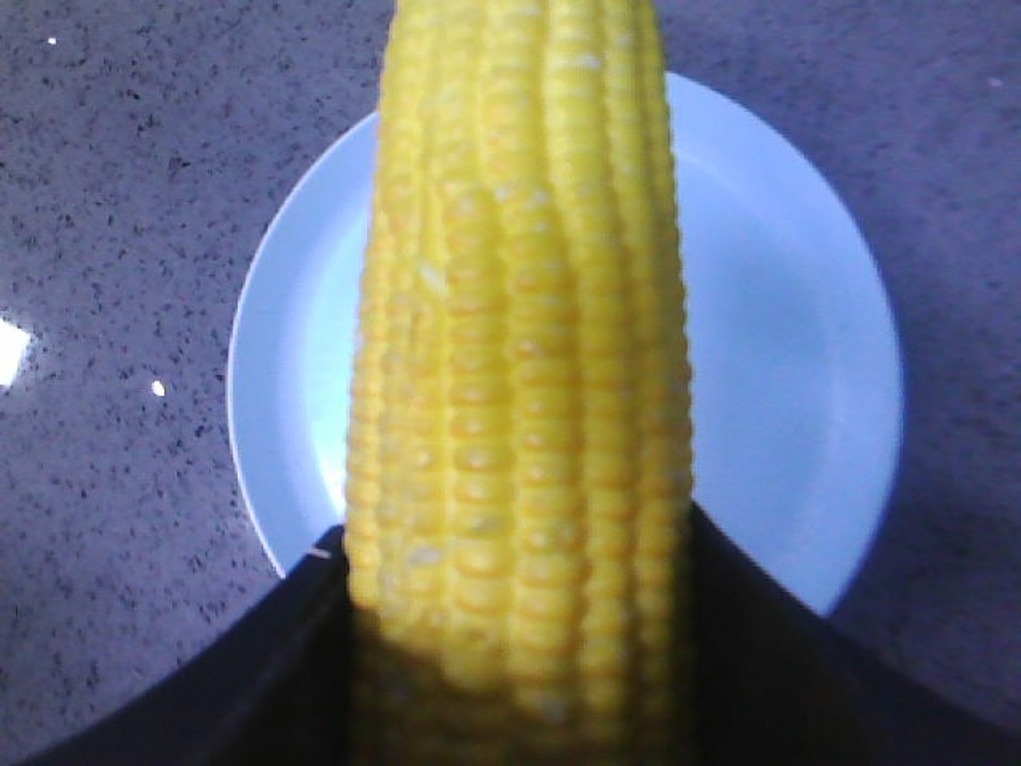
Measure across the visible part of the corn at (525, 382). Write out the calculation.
Real size ≈ 4.2 cm
Endpoints: (353, 382), (689, 382)
Size in the image = 689 − 353 = 336 px
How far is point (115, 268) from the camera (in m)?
0.269
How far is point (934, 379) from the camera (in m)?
0.220
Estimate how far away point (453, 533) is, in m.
0.083
